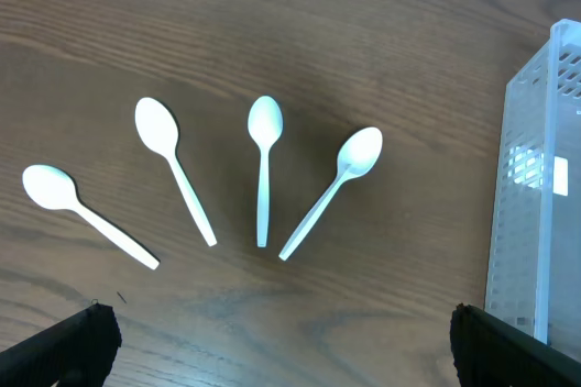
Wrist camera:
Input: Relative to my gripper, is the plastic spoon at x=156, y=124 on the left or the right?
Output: left
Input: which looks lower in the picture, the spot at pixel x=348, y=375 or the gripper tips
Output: the spot at pixel x=348, y=375
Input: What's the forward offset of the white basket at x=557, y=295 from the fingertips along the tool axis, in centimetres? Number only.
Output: 20.7
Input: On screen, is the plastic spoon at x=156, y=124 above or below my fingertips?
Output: above
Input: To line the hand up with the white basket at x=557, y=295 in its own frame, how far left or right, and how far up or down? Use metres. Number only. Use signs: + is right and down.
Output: +0.279, +0.172
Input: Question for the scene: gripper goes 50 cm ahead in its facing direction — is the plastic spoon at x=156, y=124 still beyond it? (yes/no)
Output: no
